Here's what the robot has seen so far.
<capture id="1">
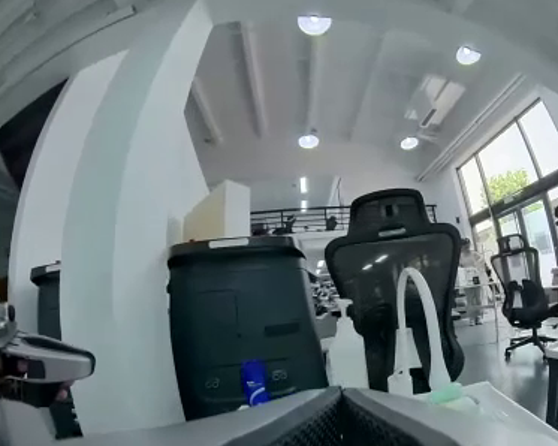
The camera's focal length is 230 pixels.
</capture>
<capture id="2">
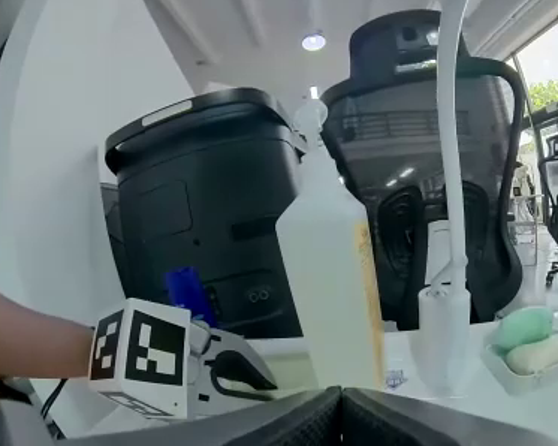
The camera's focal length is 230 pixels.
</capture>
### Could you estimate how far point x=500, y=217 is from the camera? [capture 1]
13.4 ft

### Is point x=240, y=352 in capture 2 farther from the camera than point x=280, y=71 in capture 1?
no

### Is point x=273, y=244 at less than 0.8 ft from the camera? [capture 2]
no

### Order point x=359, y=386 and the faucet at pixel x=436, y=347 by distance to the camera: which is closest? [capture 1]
the faucet at pixel x=436, y=347

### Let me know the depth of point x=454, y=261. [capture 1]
2.2 ft

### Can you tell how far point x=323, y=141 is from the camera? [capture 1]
23.1 ft

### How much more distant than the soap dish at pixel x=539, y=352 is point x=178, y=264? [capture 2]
1.5 ft

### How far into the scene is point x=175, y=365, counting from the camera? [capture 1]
2.3 ft

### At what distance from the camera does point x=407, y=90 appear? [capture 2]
1.5 ft

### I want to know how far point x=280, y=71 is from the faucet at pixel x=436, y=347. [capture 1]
20.8 ft

